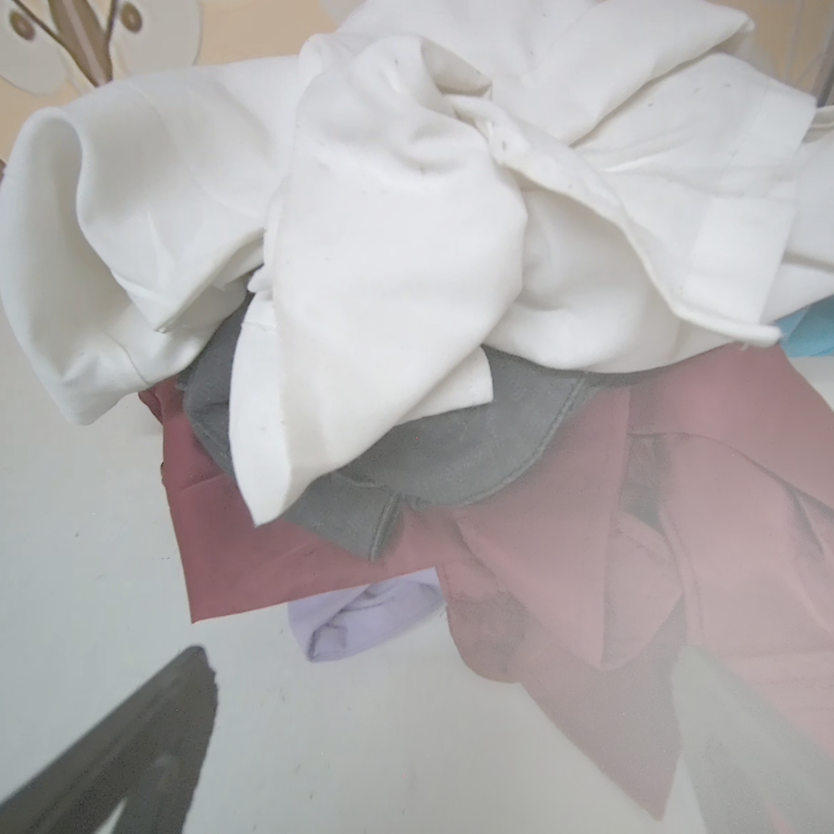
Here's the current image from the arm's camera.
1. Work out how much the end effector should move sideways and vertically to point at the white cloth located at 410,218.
Left: 0.5 centimetres and up: 7.4 centimetres.
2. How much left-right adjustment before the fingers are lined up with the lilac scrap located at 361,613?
Left: 2.8 centimetres.
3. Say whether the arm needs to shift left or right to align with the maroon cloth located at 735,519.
Right.
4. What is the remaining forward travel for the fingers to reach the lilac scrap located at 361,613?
Roughly 6.7 centimetres.
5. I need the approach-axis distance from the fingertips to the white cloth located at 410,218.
Roughly 6.3 centimetres.
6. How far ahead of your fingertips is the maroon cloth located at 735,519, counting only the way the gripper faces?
Roughly 5.5 centimetres.
